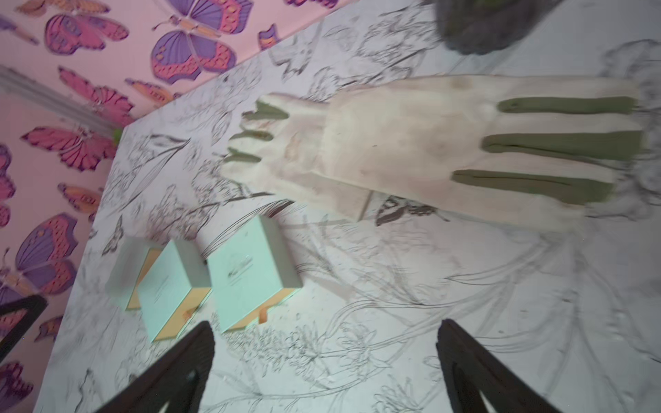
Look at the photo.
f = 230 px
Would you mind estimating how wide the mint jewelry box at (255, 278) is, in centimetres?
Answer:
9.8
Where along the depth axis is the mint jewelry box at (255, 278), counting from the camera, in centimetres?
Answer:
25.0
